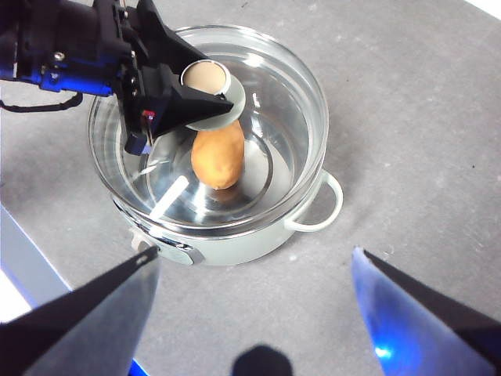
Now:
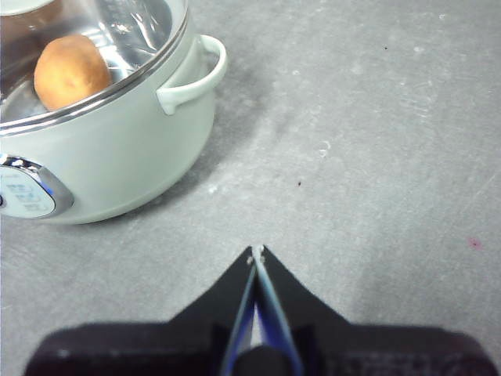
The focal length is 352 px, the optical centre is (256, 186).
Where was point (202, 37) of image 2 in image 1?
[328, 174]
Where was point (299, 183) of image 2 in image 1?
hidden
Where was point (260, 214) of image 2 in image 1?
[322, 292]
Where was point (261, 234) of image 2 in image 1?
[319, 309]
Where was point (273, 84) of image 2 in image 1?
[365, 171]
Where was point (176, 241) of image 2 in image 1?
[258, 293]
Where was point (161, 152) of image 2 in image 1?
[271, 243]
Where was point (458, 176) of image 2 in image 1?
hidden
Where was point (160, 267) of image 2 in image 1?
[243, 309]
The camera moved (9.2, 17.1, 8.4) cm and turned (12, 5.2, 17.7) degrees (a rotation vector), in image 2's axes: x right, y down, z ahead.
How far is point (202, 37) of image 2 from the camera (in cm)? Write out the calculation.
Match in image 1: (328, 174)
Lens distortion: small
With the camera's turn undone = (328, 174) rotated by (-12, -5.2, -17.7) degrees = (300, 230)
Parallax in y = 230 - 37 = 193 px
Pixels from centre = 230 - 186 = 44 px
Depth = (focal length * move down - pixels from centre * move ahead) / parallax = (352 * 17.1 - 44 * 8.4) / 193 = (6019.2 - 369.6) / 193 = 5649.6 / 193 = 29.3 cm
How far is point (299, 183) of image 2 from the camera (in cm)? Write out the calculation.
Match in image 1: hidden, so can't triangulate
Depth by eye ≈ 34.9 cm
